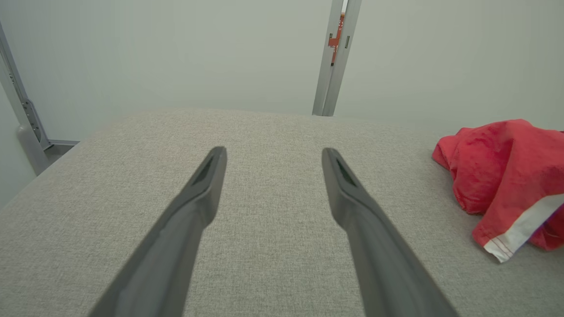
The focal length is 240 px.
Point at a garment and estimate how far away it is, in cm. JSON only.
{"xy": [510, 178], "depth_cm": 21.6}
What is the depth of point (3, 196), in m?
0.57
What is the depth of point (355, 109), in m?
0.82
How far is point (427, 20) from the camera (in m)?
0.67
